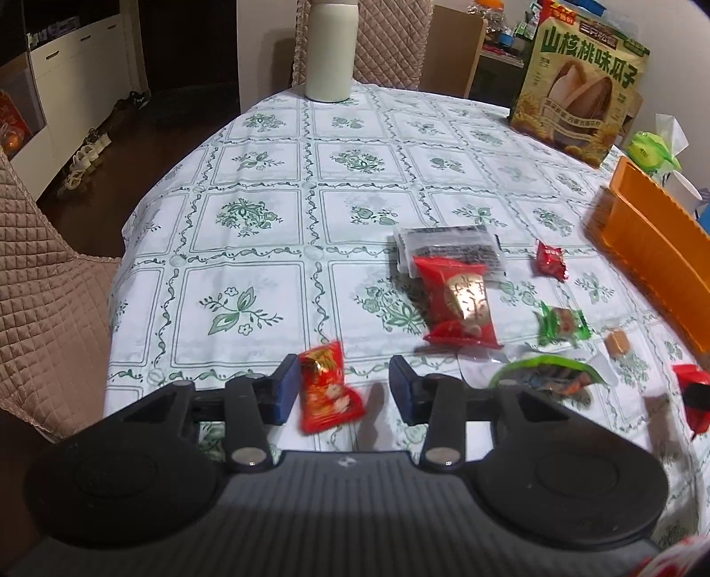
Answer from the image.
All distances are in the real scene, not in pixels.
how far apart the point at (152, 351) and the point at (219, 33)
The direct distance between the point at (152, 351) and the point at (219, 33) works out to 110.8 in.
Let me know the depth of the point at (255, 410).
By my estimate, the point at (255, 410) is 3.1 in from the camera.
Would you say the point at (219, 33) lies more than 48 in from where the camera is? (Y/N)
Y
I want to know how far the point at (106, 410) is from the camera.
The z-distance from the camera to the point at (106, 410) is 5.9 in.
